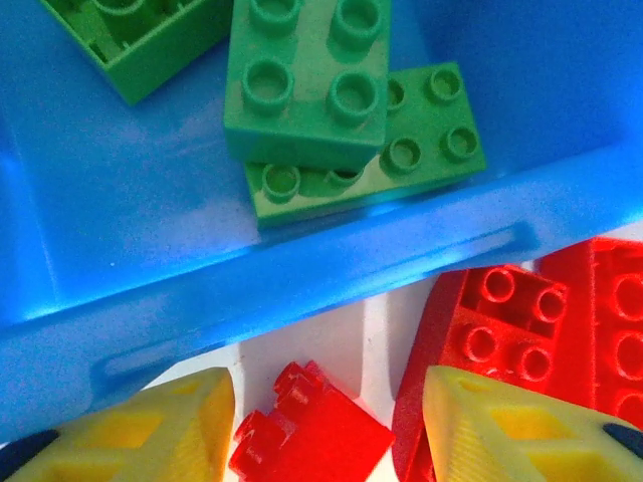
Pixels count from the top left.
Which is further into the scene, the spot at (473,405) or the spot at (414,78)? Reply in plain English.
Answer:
That's the spot at (414,78).
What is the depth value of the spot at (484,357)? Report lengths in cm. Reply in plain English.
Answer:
Estimated at 10.1 cm.
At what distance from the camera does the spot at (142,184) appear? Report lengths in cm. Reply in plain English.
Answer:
I'd estimate 10.9 cm.
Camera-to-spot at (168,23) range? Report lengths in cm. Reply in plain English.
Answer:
9.2 cm, roughly.
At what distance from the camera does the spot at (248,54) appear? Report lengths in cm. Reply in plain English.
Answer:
Close to 7.4 cm.
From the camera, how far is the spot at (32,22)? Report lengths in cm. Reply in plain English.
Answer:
The camera is 10.9 cm from the spot at (32,22).
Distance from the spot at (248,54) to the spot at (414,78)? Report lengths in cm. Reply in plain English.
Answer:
About 4.6 cm, straight-line.
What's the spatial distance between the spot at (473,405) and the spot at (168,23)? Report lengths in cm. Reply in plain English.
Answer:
Best guess: 10.4 cm.
